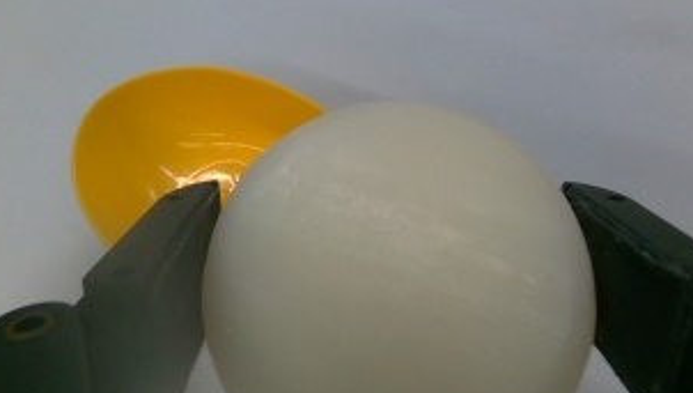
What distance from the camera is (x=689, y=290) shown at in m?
0.064

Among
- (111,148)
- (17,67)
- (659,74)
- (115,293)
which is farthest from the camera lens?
(17,67)

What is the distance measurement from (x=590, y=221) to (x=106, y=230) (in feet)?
0.482

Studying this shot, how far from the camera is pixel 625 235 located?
3.01 inches

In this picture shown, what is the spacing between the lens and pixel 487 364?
0.218 feet

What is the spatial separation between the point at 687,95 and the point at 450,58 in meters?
0.097

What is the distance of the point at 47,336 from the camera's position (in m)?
0.061

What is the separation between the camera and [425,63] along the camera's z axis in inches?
8.93

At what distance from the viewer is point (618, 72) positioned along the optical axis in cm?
20.9

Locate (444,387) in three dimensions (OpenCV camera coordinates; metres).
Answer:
(0.013, 0.025, 0.066)

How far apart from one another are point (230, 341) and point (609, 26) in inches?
8.62

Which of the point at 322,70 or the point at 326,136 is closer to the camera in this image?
the point at 326,136

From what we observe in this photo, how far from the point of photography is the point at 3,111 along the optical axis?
260 mm

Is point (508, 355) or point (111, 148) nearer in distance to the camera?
point (508, 355)

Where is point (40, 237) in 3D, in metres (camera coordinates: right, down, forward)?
(-0.141, 0.019, 0.229)

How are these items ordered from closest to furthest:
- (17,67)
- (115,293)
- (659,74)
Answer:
(115,293)
(659,74)
(17,67)

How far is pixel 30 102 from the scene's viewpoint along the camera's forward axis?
0.849ft

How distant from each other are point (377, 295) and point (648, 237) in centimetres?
4.2

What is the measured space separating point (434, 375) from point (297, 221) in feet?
0.091

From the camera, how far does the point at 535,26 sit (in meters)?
0.224

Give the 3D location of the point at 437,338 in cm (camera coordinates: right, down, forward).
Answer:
(1.2, 1.9, 6.6)
